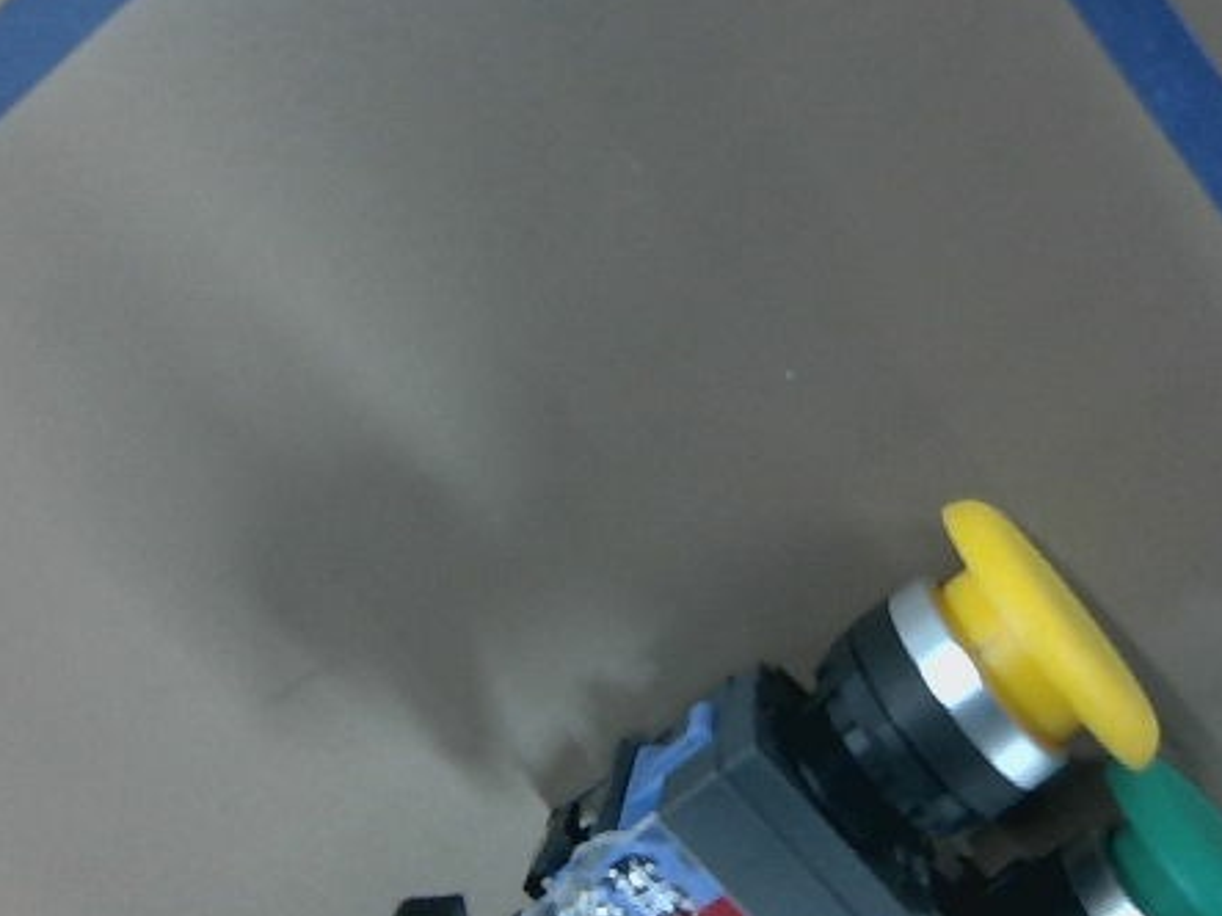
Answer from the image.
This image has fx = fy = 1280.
- Can you tell how far the green-capped button at (1182,887) is from the camera? A rough figure will do.
- The camera is separated from the green-capped button at (1182,887) by 16 cm.
- Along whichever side is longest, how long is the yellow-capped button at (1035,663)? A rough figure will do.
- Measured end to end, the yellow-capped button at (1035,663) is approximately 4 cm.
- Find the depth of the yellow-capped button at (1035,663). A rough figure will do.
- The camera is separated from the yellow-capped button at (1035,663) by 16 cm.
